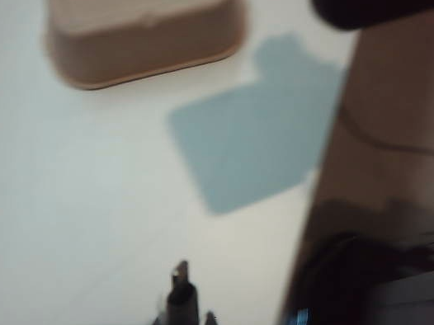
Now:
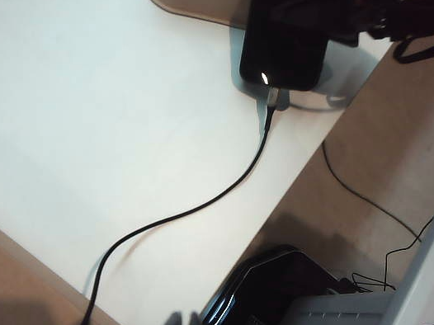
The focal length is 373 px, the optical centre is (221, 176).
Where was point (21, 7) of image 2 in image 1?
out of view
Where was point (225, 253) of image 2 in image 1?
out of view
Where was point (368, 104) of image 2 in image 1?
[370, 51]
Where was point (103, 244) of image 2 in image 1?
out of view
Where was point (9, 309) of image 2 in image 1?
out of view
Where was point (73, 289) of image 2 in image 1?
out of view
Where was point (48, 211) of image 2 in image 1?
out of view
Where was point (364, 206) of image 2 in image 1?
[407, 160]
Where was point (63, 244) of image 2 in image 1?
out of view
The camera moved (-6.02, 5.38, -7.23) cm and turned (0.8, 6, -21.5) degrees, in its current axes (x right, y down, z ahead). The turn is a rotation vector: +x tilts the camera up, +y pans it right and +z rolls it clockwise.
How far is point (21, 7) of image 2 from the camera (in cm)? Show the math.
Same point in image 1: out of view, so can't triangulate
Depth by eye ~ 36.5 cm
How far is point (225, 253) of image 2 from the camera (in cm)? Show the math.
Same point in image 1: out of view, so can't triangulate
Depth by eye ~ 35.9 cm
